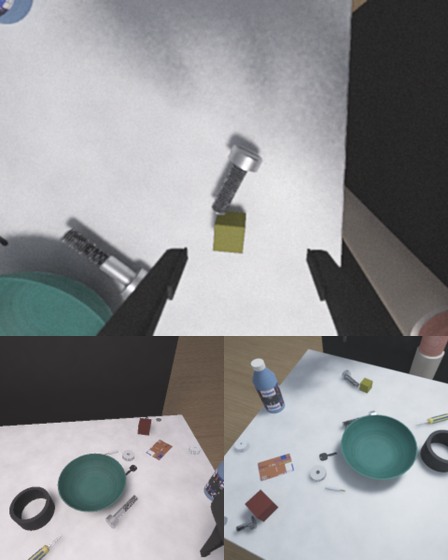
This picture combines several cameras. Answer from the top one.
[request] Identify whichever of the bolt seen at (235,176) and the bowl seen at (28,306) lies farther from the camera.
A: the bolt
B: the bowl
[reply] B
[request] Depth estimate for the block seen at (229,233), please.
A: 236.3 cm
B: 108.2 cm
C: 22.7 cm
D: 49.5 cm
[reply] C
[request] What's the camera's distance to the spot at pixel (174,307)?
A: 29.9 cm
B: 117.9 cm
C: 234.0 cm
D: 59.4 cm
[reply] A
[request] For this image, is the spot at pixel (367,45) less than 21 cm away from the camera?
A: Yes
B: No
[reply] B
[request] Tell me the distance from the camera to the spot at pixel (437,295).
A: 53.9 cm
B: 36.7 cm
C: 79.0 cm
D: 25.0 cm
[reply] D
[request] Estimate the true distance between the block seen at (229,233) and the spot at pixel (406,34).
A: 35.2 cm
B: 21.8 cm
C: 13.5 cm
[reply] A
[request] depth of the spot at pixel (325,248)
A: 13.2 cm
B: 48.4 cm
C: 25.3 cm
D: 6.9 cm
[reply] C
